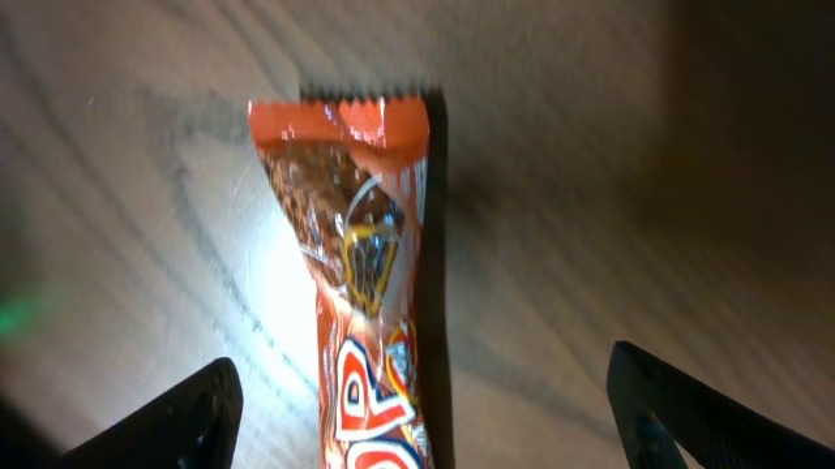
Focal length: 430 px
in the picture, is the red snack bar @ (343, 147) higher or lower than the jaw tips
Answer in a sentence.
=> In the picture, the red snack bar @ (343, 147) appears higher than the jaw tips.
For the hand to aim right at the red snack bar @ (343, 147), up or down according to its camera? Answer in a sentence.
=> Move up in the image.
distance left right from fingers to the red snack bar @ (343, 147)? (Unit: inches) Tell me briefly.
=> Roughly 0.8 inches left.
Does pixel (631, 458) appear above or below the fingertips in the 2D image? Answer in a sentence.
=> In the 2D image, pixel (631, 458) is below the fingertips.
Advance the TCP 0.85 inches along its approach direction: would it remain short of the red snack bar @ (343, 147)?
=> Yes
